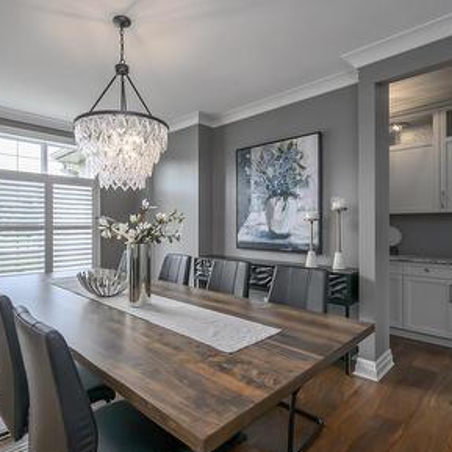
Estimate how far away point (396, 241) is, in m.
3.899
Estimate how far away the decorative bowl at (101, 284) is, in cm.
233.6
